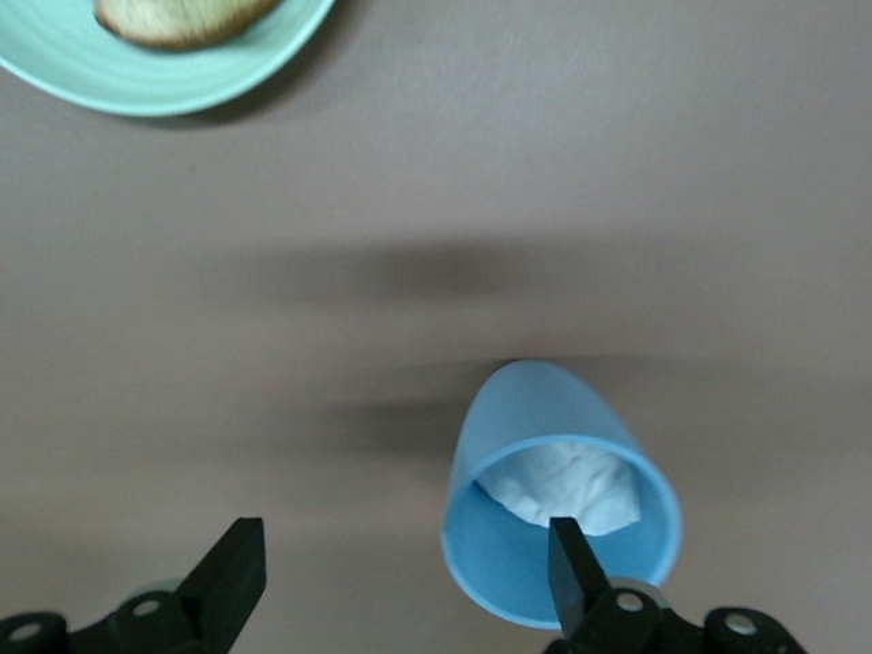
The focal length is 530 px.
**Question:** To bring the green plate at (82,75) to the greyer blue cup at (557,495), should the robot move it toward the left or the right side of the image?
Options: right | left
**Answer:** right

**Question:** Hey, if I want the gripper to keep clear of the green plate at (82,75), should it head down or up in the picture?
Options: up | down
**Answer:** down

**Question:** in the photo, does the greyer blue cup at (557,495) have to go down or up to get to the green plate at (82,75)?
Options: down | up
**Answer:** up

